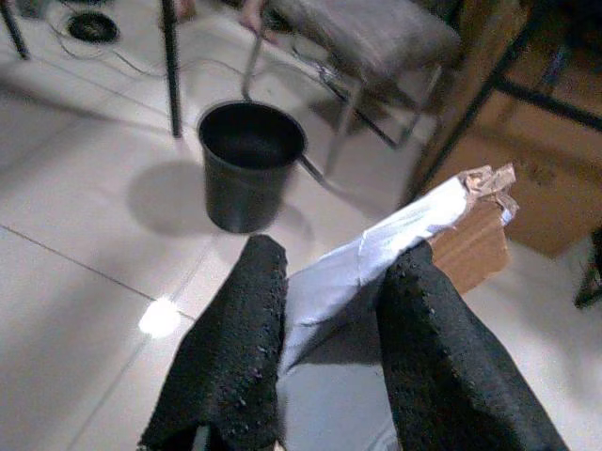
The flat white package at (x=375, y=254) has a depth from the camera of 8 cm.
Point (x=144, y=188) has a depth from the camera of 97 cm.
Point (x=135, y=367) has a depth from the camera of 74 cm.
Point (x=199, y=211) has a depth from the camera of 96 cm.
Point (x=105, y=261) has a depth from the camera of 85 cm.
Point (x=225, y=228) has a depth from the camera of 94 cm.
